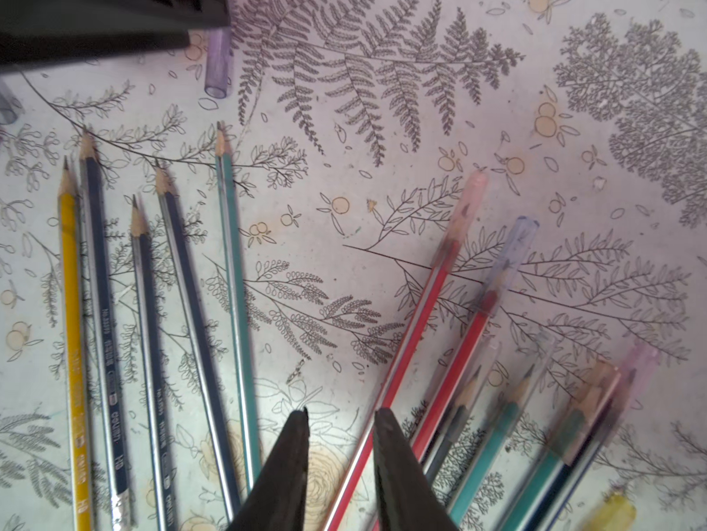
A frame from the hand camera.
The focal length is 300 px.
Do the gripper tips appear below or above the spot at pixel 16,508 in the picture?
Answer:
above
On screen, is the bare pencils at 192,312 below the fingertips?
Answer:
no
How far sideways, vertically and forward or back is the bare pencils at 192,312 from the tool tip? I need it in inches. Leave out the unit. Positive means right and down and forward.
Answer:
(-2.8, -0.1, 2.1)
